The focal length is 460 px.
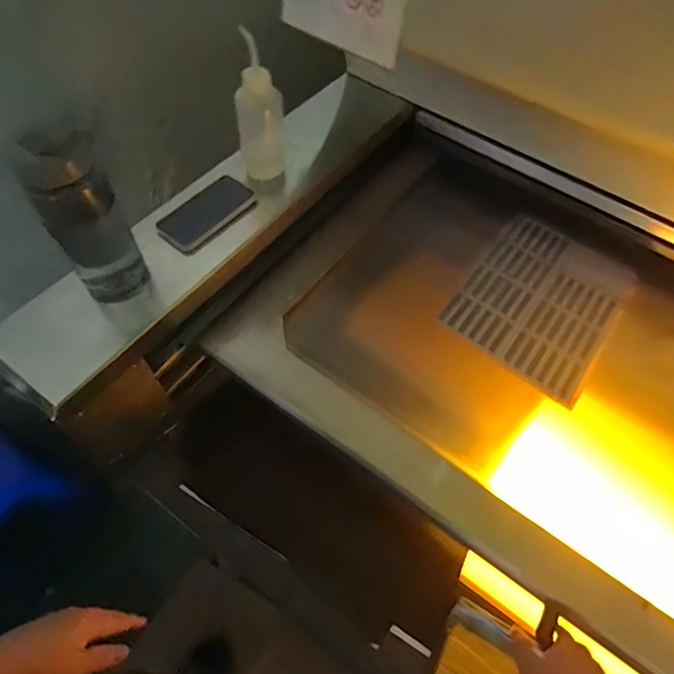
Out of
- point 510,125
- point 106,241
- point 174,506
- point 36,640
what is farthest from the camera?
point 174,506

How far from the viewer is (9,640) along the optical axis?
430mm

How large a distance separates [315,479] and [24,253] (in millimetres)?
897

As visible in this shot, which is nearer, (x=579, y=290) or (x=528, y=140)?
(x=579, y=290)

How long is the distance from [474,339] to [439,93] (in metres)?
0.513

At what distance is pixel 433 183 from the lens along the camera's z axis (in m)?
1.012

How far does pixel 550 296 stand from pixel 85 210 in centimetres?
75.2

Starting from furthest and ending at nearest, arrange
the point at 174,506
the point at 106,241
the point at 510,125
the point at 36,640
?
the point at 174,506
the point at 510,125
the point at 106,241
the point at 36,640

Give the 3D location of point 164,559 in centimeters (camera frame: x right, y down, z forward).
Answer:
(-47.4, 61.3, 125.6)

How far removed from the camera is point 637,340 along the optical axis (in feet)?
3.130

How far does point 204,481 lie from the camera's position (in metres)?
1.244

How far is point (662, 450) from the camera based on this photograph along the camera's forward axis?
91.6 centimetres

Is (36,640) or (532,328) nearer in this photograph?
(36,640)

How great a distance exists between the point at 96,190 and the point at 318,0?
1.493ft

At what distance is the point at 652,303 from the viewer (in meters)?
0.927

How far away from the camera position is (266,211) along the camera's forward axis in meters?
0.757

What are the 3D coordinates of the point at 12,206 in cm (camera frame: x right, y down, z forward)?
(-72.2, -29.0, 101.7)

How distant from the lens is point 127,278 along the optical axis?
659mm

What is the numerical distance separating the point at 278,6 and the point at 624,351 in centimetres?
93.9

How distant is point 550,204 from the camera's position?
1.002 m

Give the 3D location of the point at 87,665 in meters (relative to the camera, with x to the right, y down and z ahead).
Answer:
(-0.248, 0.326, 0.453)

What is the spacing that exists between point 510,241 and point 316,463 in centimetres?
69.3

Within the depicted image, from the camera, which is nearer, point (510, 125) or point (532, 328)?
point (532, 328)
